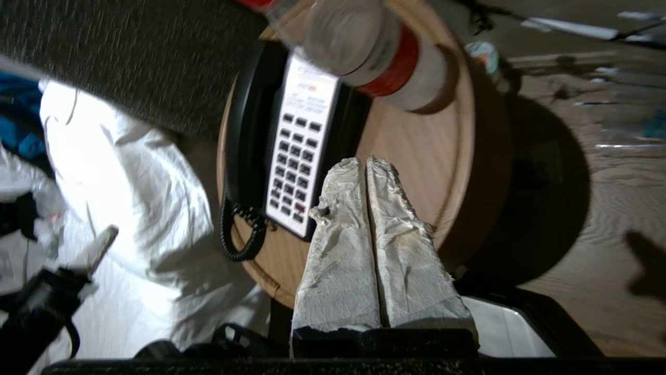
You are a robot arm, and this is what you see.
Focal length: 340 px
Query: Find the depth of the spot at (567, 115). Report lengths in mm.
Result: 731 mm
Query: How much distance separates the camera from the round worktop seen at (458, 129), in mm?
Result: 303 mm
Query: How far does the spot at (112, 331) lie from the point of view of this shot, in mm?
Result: 837 mm
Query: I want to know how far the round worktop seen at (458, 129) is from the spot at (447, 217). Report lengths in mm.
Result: 80 mm
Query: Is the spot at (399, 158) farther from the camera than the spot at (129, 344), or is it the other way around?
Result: the spot at (129, 344)
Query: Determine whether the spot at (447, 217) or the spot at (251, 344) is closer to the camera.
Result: the spot at (447, 217)
